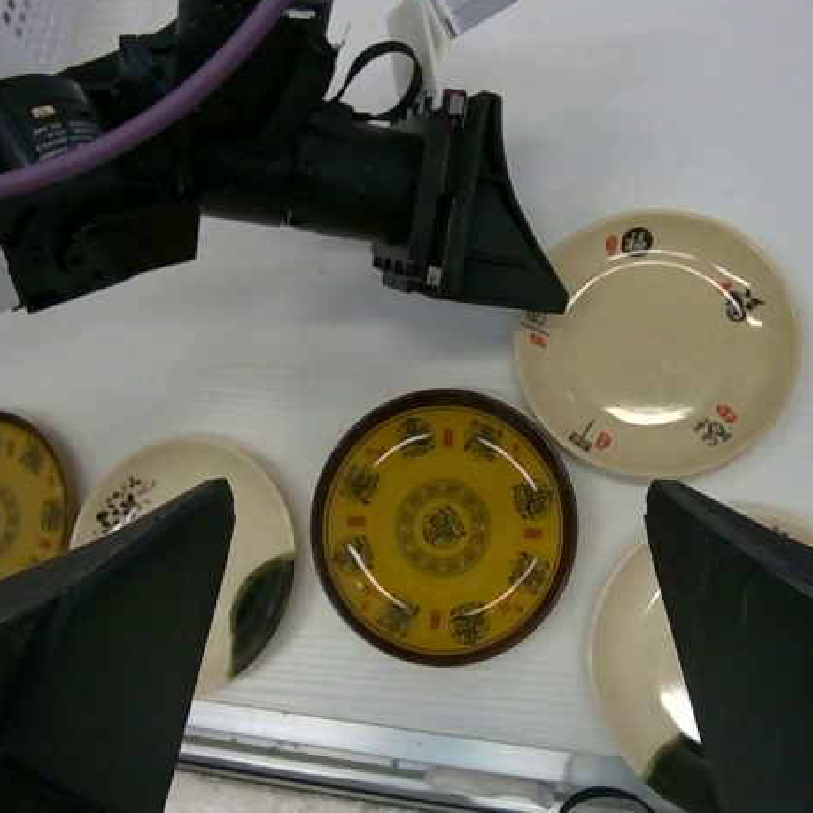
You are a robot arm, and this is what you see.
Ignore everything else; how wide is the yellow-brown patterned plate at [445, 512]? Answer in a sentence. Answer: The real width of the yellow-brown patterned plate at [445, 512] is roughly 14.9 cm.
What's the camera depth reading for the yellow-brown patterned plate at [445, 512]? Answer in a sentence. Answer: The camera depth at the yellow-brown patterned plate at [445, 512] is 39.7 cm.
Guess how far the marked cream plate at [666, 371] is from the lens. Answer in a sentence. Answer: The marked cream plate at [666, 371] appears at a camera distance of 38.8 cm.
